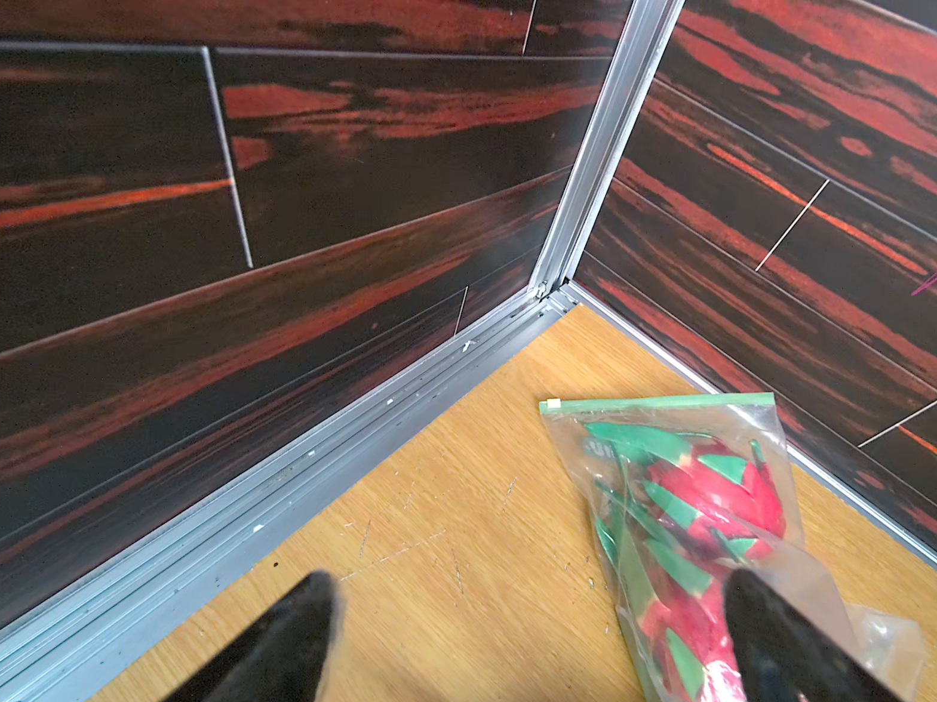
> Suppose you drive the end effector forward by 40 centimeters. Would you still come up short of the green zip strip @ x=564, y=406?
(A) Yes
(B) No
(B) No
> Which way, and how far, should the hand shift sideways to be centered on the green zip strip @ x=564, y=406?
(A) 4.6 centimeters to the left
(B) 4.6 centimeters to the right
(B) 4.6 centimeters to the right
